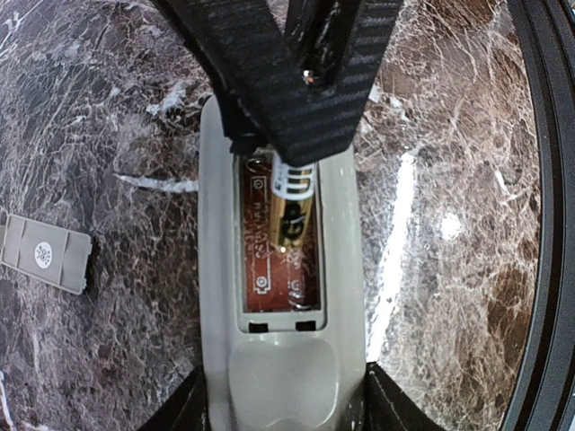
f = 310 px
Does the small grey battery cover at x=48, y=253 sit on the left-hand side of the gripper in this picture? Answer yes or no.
yes
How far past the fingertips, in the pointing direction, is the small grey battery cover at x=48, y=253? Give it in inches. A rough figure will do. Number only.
1
